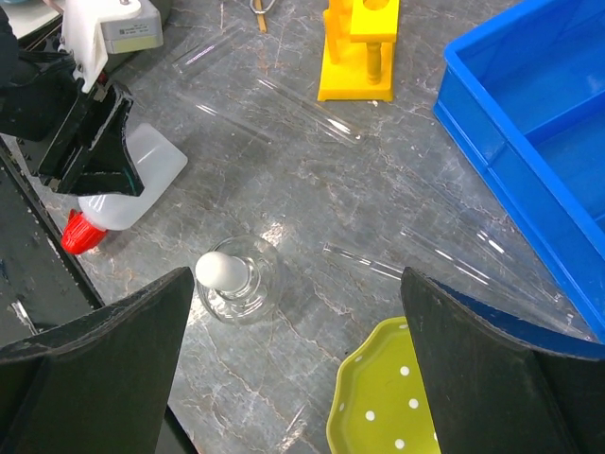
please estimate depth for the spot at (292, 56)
The depth is 0.419m.

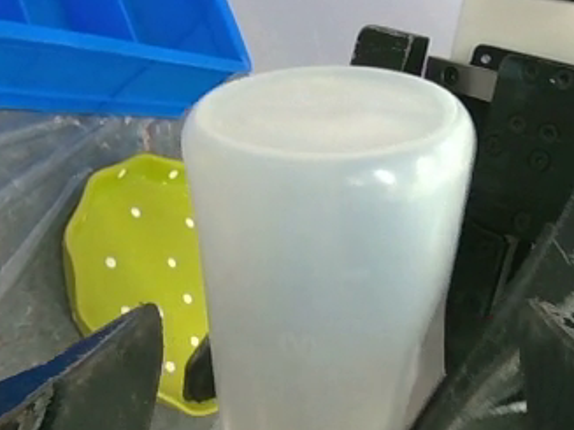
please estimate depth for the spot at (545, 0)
The depth is 0.198m.

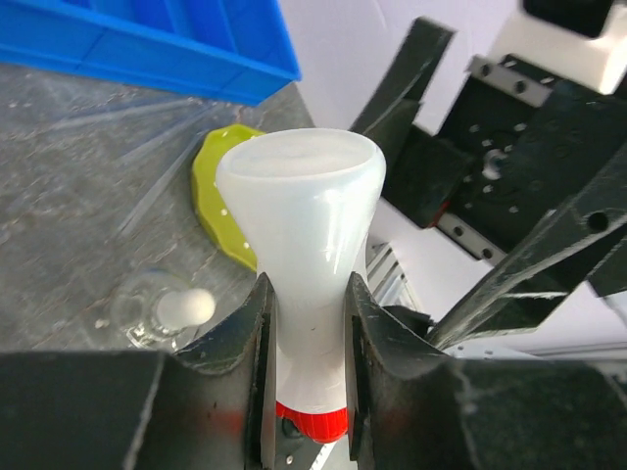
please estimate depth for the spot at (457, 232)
The depth is 0.220m.

